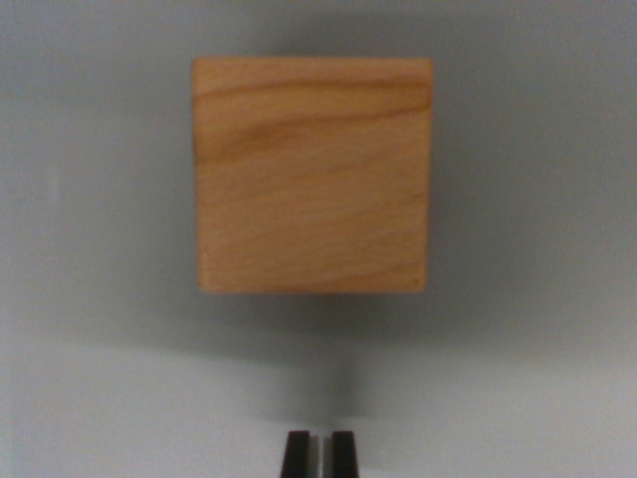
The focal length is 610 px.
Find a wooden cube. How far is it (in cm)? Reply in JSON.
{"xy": [313, 174], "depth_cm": 11.4}
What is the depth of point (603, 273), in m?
0.159
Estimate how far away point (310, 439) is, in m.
0.143
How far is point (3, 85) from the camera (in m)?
0.150
